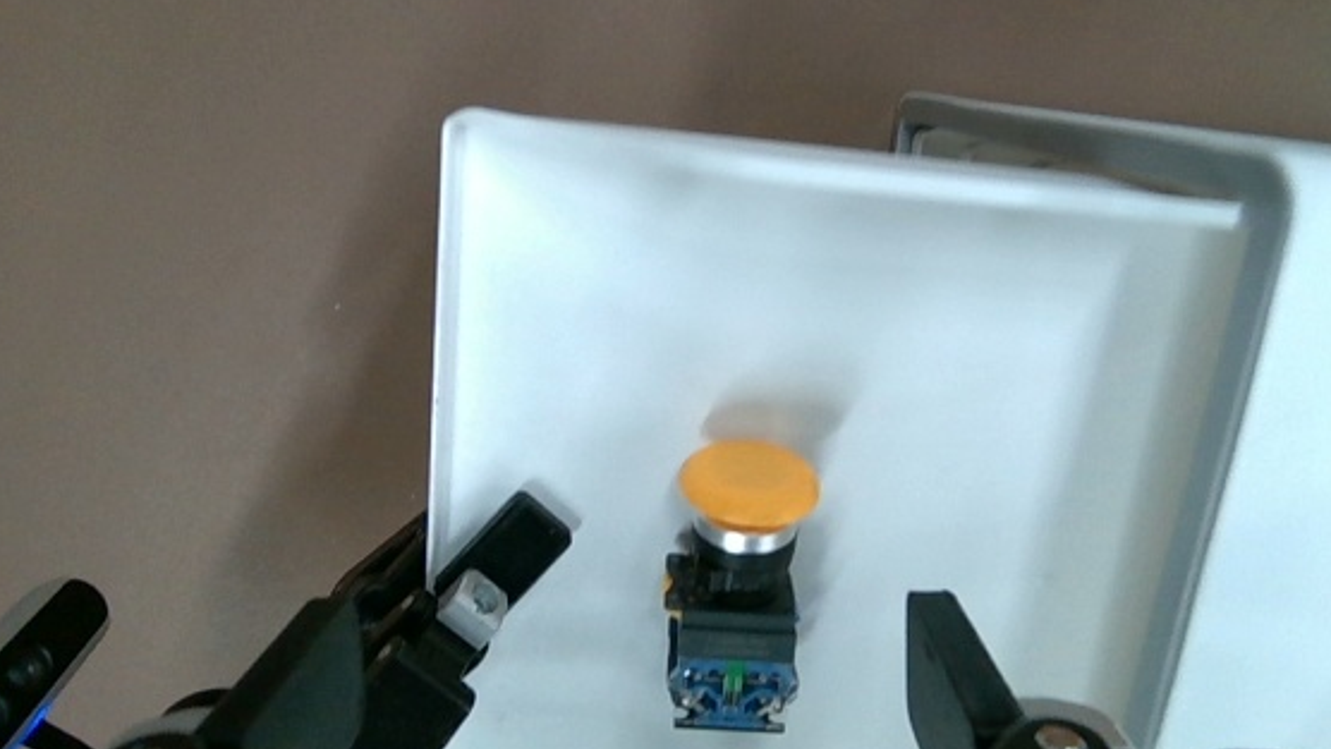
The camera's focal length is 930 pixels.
### I'd like the distance from the camera to the orange-yellow cap. Roughly is fine.
It's roughly 23 centimetres from the lens.

### Length of the orange-yellow cap? Roughly is fine.
Around 4 centimetres, longest side.

### Could a parallel gripper set to 4 centimetres close around the orange-yellow cap? Answer yes or no.
Yes

